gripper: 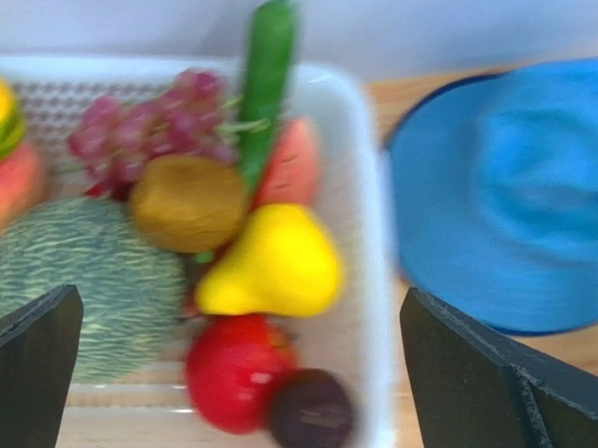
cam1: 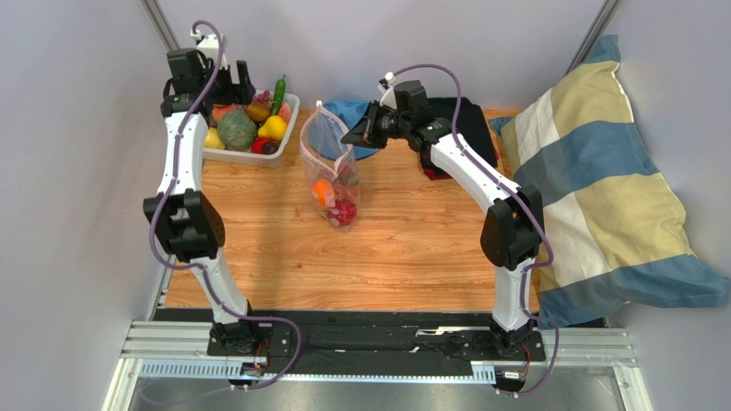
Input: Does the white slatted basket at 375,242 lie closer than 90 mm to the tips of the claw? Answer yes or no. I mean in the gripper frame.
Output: no
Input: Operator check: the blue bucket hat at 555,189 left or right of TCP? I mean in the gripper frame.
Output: right
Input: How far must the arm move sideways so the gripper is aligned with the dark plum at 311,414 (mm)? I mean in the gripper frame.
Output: right: 36 mm
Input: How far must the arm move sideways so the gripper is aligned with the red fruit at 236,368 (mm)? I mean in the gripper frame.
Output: left: 5 mm
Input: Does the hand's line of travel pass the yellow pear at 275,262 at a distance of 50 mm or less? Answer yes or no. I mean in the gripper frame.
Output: no
